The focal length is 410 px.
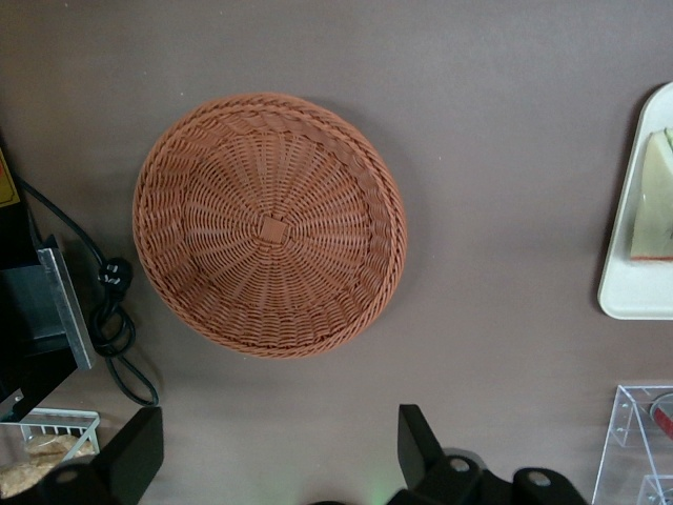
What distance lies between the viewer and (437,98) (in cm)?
42.3

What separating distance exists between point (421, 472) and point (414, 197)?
374mm

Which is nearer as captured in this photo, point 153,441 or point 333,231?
point 153,441

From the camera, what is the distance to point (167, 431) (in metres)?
0.612

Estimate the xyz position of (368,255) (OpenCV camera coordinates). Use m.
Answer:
(0.034, -0.003, 0.470)

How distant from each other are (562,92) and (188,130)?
378 millimetres

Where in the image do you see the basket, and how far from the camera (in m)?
[270,223], 0.466 m

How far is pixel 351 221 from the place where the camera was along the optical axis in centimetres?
46.2

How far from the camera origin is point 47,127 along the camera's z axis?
45.9cm

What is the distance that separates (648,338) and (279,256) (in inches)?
18.43

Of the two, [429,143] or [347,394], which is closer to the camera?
[429,143]

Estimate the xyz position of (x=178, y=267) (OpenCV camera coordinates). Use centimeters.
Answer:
(-18.9, 1.2, 47.8)

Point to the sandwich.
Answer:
(657, 201)

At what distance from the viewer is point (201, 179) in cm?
45.4

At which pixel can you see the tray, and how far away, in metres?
(631, 300), 0.487 metres

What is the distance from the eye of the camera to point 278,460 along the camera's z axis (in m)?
0.619

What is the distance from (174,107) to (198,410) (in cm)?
41.6

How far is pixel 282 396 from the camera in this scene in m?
0.574

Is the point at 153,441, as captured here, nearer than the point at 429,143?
Yes

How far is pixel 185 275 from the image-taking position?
0.483m

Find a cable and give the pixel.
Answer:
[110, 327]
